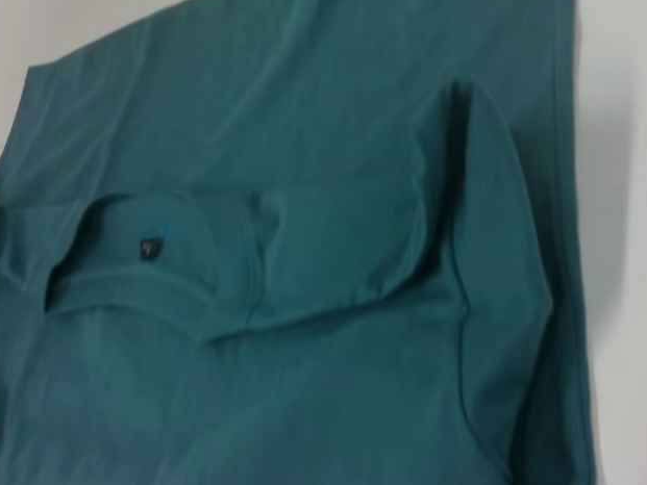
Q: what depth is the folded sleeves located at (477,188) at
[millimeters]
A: 274 millimeters
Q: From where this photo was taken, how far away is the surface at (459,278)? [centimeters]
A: 28.8 centimeters
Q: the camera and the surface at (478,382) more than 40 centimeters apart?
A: No
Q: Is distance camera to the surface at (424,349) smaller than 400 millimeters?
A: Yes
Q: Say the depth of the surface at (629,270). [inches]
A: 10.2 inches
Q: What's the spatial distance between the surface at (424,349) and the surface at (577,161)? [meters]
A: 0.112 meters
